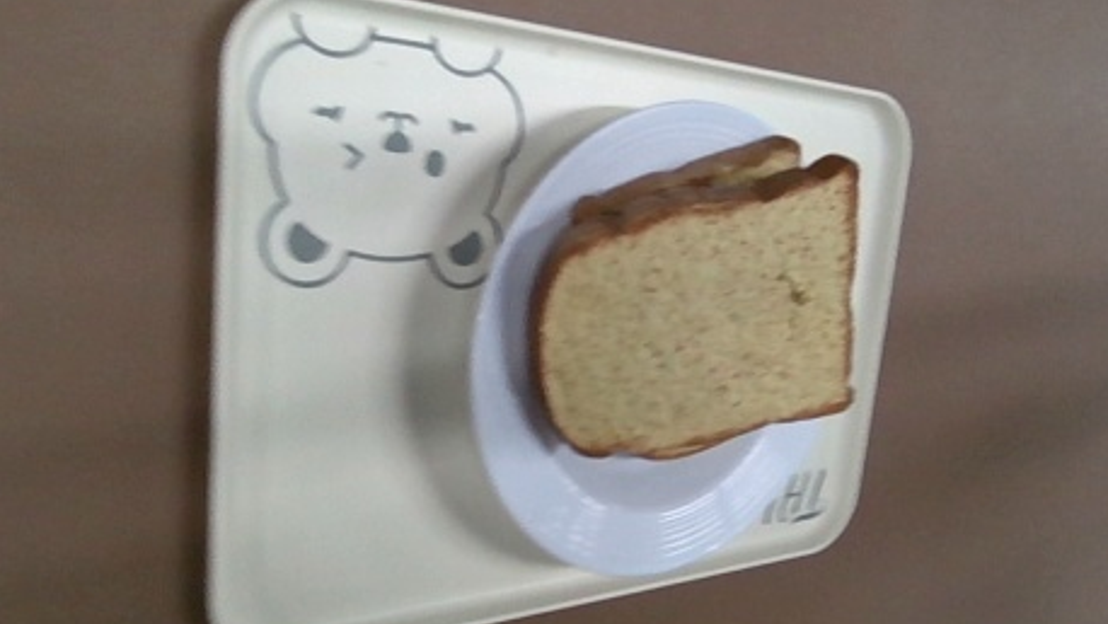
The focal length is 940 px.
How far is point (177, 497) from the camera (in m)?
0.355
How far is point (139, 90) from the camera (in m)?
0.320
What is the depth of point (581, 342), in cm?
37.4
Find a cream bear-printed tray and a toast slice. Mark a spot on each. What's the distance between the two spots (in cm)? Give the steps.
Cream bear-printed tray: at (390, 124), depth: about 37.1 cm
Toast slice: at (693, 303), depth: about 38.2 cm
Difference across the image: about 14.0 cm
Depth difference = 38.2 - 37.1 = 1.1 cm
Distance = sqrt(difference across the image^2 + depth difference^2) = sqrt(14.0^2 + 1.1^2) = 14.0 cm
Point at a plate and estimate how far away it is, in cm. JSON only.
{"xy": [613, 516], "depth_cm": 44.9}
